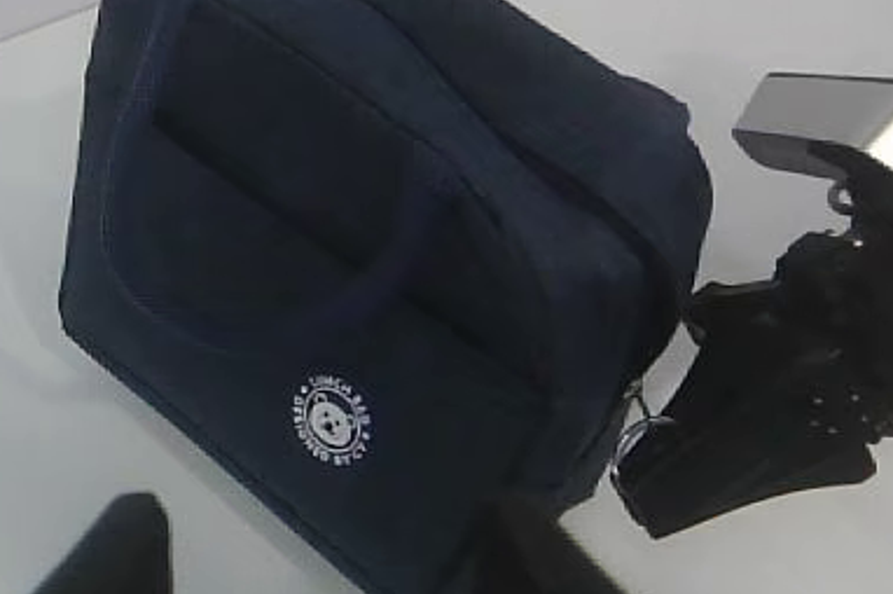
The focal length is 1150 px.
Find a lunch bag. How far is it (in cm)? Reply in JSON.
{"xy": [349, 265], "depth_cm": 38.6}
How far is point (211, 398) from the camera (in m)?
0.460
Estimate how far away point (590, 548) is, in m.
0.482
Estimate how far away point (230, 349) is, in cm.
42.9
